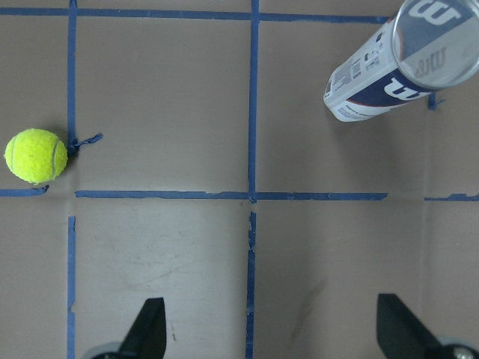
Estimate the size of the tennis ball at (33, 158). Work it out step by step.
Physical size ≈ 6.6 cm
Edges: (16, 176), (57, 135)
Size in the image = √((57 - 16)² + (176 - 135)²) = 58 px
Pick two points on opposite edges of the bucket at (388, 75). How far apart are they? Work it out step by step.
Physical size ≈ 7.0 cm
Edges: (389, 20), (419, 98)
Size in the image = √((419 - 389)² + (98 - 20)²) = 84 px
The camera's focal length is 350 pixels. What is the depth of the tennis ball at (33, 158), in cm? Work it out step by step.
Depth = focal length · physical size / size in the image = 350 · 6.6 / 58 = 39.8 cm
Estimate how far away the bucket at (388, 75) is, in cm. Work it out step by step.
Depth = focal length · physical size / size in the image = 350 · 7.0 / 84 = 29.2 cm
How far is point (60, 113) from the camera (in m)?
0.454
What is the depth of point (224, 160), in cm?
46.4
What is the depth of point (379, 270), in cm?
47.7
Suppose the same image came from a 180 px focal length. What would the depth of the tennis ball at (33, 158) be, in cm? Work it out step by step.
Depth = focal length · physical size / size in the image = 180 · 6.6 / 58 = 20.5 cm
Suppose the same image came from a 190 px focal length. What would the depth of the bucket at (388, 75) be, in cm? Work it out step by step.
Depth = focal length · physical size / size in the image = 190 · 7.0 / 84 = 15.8 cm
